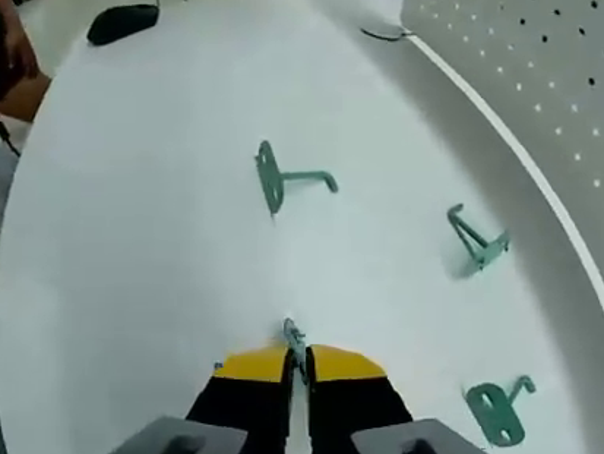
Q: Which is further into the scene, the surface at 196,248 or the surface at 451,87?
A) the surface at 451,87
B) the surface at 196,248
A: A)
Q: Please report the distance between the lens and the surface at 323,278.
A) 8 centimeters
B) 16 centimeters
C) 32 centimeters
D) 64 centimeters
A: B)
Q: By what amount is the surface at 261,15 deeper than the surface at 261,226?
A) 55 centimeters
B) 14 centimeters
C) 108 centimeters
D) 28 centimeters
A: B)
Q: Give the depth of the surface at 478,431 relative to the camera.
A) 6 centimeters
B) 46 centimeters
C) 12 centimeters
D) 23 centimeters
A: C)
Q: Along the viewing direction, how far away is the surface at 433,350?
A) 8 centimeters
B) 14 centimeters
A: B)
